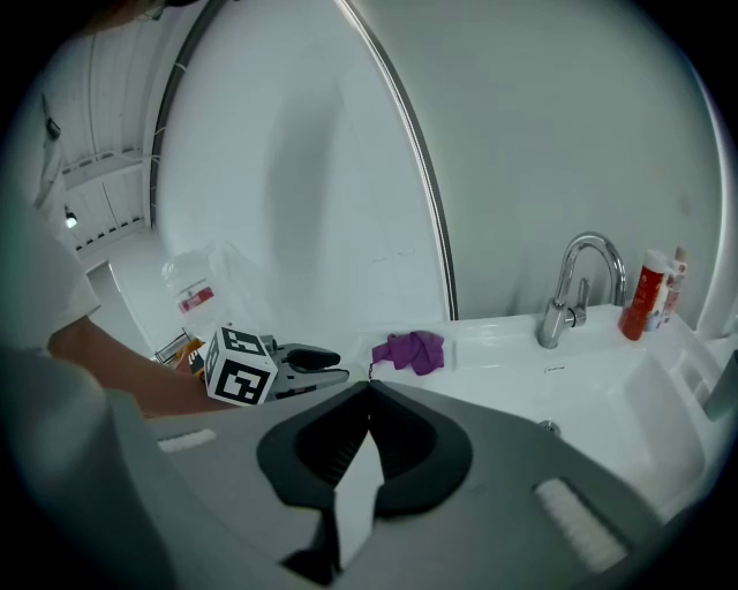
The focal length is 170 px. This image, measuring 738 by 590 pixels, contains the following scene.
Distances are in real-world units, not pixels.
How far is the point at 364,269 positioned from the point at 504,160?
0.482 m

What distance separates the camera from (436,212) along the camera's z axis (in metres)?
0.448

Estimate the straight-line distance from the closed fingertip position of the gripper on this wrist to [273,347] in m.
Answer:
0.200

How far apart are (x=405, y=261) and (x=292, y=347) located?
31.4cm

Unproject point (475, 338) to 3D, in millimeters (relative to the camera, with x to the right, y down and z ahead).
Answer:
(274, 112, 402)

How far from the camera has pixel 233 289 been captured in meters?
0.912

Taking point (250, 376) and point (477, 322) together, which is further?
point (477, 322)

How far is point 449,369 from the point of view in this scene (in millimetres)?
378

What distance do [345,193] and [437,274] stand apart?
304 mm

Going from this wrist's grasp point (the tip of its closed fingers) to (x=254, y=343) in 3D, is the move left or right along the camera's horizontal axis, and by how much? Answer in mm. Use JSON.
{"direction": "left", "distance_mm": 149}

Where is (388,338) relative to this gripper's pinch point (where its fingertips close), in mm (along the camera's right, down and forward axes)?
(60, 70, 376)

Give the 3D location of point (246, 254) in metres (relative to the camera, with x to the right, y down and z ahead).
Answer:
(-0.566, -0.188, 0.693)

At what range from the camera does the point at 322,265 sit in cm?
53.4

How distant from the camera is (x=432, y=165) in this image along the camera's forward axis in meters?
0.393

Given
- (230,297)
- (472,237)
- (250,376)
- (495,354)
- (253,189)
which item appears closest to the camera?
(250,376)

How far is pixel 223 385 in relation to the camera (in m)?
0.154

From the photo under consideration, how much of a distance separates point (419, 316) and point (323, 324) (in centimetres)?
38.3

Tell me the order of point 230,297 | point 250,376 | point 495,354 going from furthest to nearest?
point 230,297, point 495,354, point 250,376

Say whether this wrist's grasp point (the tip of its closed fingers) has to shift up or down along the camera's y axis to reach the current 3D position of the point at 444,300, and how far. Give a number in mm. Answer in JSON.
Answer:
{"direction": "up", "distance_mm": 39}

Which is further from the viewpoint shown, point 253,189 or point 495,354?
point 253,189

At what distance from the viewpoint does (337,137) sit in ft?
1.080

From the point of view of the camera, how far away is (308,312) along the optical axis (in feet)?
2.243

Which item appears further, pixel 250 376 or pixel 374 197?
pixel 374 197

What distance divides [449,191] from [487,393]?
0.520m

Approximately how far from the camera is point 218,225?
701mm

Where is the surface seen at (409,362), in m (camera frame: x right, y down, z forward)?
(0.104, 0.173, 0.424)

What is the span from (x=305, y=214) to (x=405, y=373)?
0.523 metres
